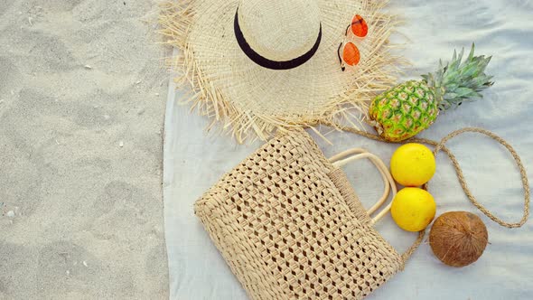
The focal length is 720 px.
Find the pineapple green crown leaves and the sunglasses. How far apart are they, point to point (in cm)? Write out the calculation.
Pineapple green crown leaves: at (459, 79), depth: about 153.1 cm
Sunglasses: at (350, 46), depth: about 157.5 cm
Gap across the image: about 23.9 cm
Depth gap = 157.5 - 153.1 = 4.4 cm
Total distance = sqrt(gap across the image^2 + depth gap^2) = sqrt(23.9^2 + 4.4^2) = 24.3 cm
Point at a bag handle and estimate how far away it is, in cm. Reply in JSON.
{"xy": [382, 170], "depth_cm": 159.9}
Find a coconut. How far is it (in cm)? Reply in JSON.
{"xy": [458, 238], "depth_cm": 147.0}
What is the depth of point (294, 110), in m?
1.586
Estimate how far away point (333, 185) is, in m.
1.553
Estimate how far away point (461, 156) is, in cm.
164.9
